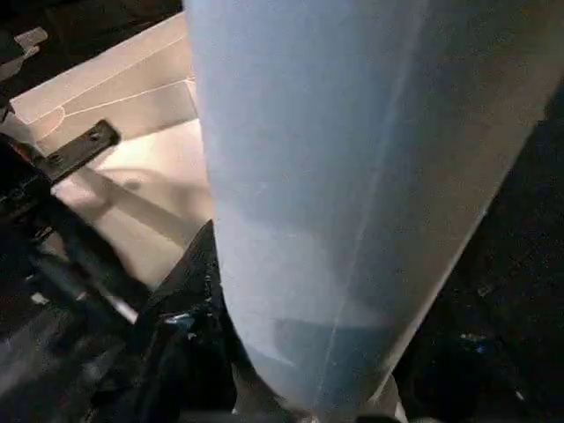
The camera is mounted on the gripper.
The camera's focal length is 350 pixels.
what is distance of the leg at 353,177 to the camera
about 1.8 inches
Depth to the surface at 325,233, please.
about 2.0 inches
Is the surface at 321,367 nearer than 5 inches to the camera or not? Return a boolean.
true
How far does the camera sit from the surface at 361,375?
about 2.9 inches
